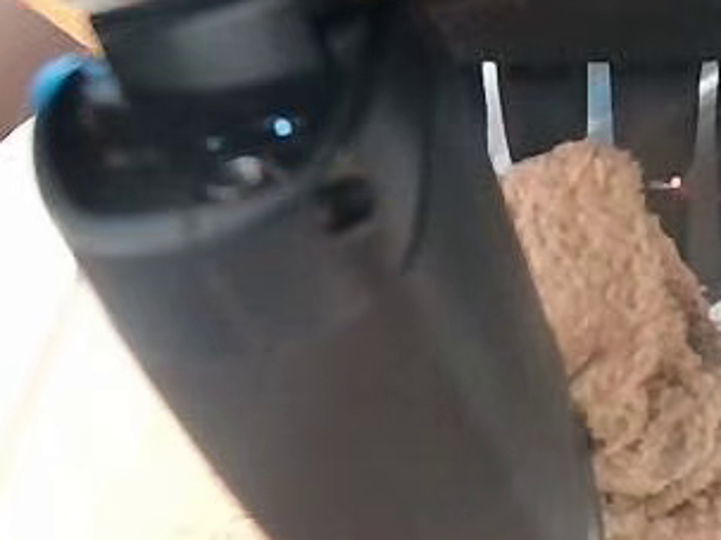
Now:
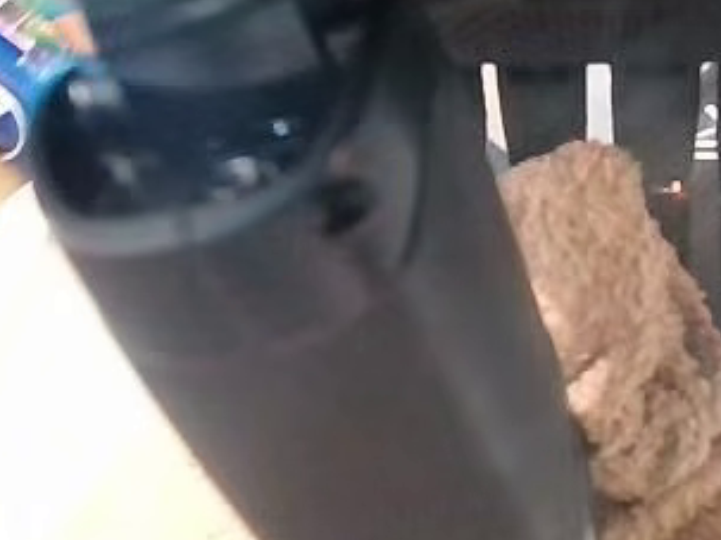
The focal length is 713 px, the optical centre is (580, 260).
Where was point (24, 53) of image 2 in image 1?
out of view
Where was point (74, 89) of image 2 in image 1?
on the gripper
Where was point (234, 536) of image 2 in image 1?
hidden
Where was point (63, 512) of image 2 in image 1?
hidden
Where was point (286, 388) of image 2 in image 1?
on the gripper
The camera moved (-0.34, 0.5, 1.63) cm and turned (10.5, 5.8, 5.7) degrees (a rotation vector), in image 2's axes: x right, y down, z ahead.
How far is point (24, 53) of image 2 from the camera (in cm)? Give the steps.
In image 1: out of view, so can't triangulate
Estimated depth ≈ 37.7 cm
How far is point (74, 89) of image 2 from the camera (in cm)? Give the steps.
In image 1: it moves with the camera, so can't triangulate
Estimated depth ≈ 5.5 cm
